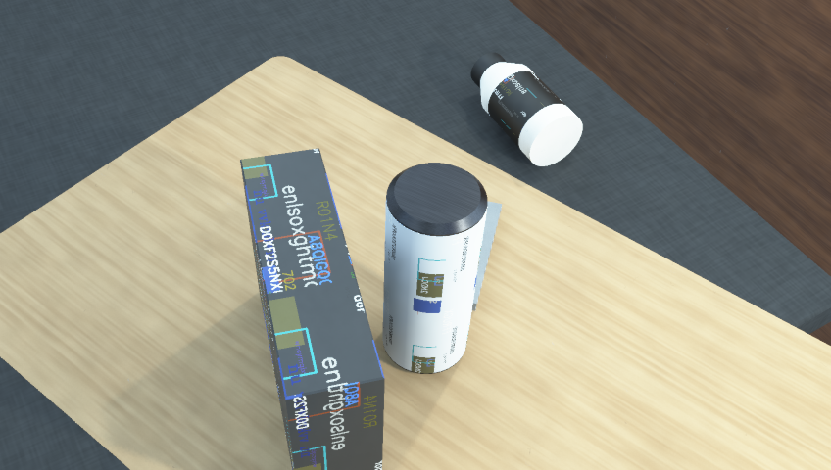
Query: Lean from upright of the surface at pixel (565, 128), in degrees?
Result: about 0°
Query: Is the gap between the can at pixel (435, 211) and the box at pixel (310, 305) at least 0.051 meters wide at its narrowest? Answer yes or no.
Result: no
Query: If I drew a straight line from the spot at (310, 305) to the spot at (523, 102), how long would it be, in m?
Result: about 0.297 meters
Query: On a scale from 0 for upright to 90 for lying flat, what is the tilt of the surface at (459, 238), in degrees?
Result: about 0°
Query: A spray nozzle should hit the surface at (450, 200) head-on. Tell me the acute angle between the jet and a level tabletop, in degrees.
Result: about 90°
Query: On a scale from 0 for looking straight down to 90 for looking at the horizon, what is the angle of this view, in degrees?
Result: about 42°
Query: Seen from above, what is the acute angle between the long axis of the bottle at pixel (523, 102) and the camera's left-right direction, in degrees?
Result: about 61°
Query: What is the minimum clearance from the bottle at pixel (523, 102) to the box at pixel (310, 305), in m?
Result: about 0.180 meters
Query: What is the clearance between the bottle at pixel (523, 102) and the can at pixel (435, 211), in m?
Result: about 0.150 meters
